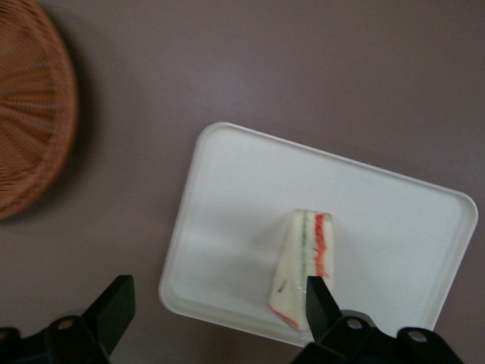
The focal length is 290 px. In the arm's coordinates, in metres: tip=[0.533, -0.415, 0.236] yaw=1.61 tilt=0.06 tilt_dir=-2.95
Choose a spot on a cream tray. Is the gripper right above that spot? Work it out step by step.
Cream tray: at (242, 196)
Where the gripper would land: (236, 207)
Gap right in the image ≈ 0.009 m
Gap up in the image ≈ 0.015 m
Image right, in the arm's axes = (cos(yaw), sin(yaw)) = (cos(1.61), sin(1.61)) = (-0.039, 0.999)
Image up, in the arm's axes = (-sin(yaw), cos(yaw)) = (-0.999, -0.039)
Move = gap right × image right + gap up × image up = 0.009 × (-0.039, 0.999) + 0.015 × (-0.999, -0.039) = (-0.015, 0.008) m
Target = tip + move = (0.533, -0.415) + (-0.015, 0.008) = (0.518, -0.407) m
Distance to move = √((-0.015)² + 0.008²) = 0.017 m
Lined up (within 0.02 m)? 0.017 < 0.02, so yes
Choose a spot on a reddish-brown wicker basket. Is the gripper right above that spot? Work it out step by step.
Reddish-brown wicker basket: at (30, 114)
Where the gripper would land: (236, 207)
Gap right in the image ≈ -0.252 m
Gap up in the image ≈ 0.122 m
Image right, in the arm's axes = (cos(yaw), sin(yaw)) = (cos(1.61), sin(1.61)) = (-0.039, 0.999)
Image up, in the arm's axes = (-sin(yaw), cos(yaw)) = (-0.999, -0.039)
Move = gap right × image right + gap up × image up = -0.252 × (-0.039, 0.999) + 0.122 × (-0.999, -0.039) = (-0.112, -0.257) m
Target = tip + move = (0.533, -0.415) + (-0.112, -0.257) = (0.421, -0.672) m
Distance to move = √((-0.112)² + (-0.257)²) = 0.280 m
Lined up (within 0.02 m)? 0.280 ≥ 0.02, so no
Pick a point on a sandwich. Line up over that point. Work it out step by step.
Sandwich: at (308, 258)
Where the gripper would land: (236, 207)
Gap right in the image ≈ 0.085 m
Gap up in the image ≈ -0.053 m
Image right, in the arm's axes = (cos(yaw), sin(yaw)) = (cos(1.61), sin(1.61)) = (-0.039, 0.999)
Image up, in the arm's axes = (-sin(yaw), cos(yaw)) = (-0.999, -0.039)
Move = gap right × image right + gap up × image up = 0.085 × (-0.039, 0.999) + (-0.053) × (-0.999, -0.039) = (0.050, 0.087) m
Target = tip + move = (0.533, -0.415) + (0.050, 0.087) = (0.583, -0.328) m
Distance to move = √(0.050² + 0.087²) = 0.100 m
Lined up to begin with (within 0.02 m)? 0.100 ≥ 0.02, so no
